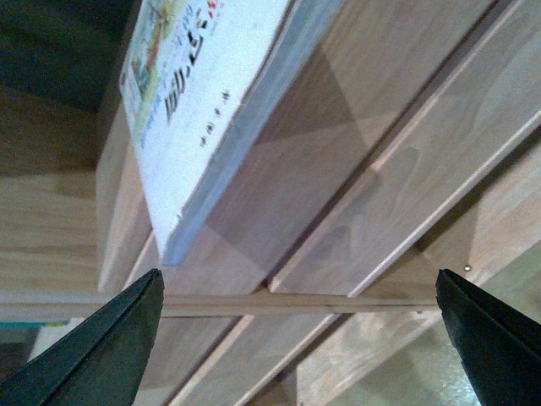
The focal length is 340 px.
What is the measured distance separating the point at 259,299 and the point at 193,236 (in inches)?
9.57

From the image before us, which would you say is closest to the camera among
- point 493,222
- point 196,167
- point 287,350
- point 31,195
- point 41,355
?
point 41,355

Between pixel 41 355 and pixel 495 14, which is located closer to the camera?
pixel 41 355

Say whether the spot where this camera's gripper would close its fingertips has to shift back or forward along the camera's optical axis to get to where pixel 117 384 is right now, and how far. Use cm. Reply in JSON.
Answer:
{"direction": "back", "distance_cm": 2.4}

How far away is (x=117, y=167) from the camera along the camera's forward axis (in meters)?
0.293

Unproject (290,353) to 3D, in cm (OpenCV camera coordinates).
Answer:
(3.1, 23.2, 53.2)

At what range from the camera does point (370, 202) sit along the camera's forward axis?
0.325 meters

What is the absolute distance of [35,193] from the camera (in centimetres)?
30.9

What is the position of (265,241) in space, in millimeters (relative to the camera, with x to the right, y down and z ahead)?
(-4, 31, 300)

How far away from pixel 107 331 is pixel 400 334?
78.1 centimetres

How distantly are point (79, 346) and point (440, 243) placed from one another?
2.468 feet

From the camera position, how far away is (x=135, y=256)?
0.829 ft

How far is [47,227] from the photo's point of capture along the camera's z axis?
289 mm

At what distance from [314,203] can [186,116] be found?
159 mm

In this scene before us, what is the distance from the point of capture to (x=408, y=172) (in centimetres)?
31.4

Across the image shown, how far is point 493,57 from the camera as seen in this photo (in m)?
0.252

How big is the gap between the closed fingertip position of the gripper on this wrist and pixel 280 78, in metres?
0.068

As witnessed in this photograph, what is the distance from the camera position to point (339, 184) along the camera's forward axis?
0.285 metres

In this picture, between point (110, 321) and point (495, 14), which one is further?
point (495, 14)

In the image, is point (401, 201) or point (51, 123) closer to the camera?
point (401, 201)

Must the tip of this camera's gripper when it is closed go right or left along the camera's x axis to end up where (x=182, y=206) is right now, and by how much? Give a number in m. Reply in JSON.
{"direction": "left", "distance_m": 0.045}

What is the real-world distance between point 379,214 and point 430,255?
17.63 inches

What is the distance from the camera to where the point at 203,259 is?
281 mm

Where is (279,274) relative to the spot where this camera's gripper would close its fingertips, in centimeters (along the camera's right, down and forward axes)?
(0.1, 5.0, 25.9)

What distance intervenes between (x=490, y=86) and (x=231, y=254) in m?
0.257

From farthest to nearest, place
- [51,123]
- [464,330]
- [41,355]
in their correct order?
[51,123] → [464,330] → [41,355]

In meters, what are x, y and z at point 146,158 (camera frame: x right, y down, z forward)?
(-0.073, -0.028, 0.197)
